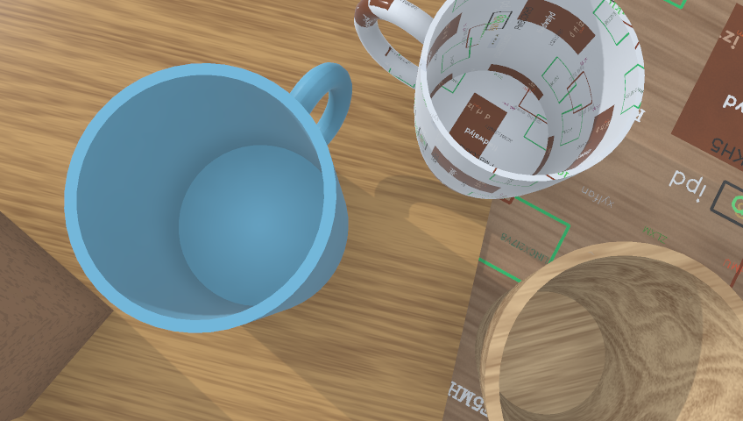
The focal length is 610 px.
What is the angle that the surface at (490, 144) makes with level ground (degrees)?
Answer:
0
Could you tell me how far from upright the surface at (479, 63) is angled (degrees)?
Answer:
9
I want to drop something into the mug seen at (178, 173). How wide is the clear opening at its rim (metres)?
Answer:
0.080
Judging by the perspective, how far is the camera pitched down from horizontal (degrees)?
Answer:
83
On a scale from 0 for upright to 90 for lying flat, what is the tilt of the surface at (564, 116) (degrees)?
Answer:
7
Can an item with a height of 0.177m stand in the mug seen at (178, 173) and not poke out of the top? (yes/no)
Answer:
No.
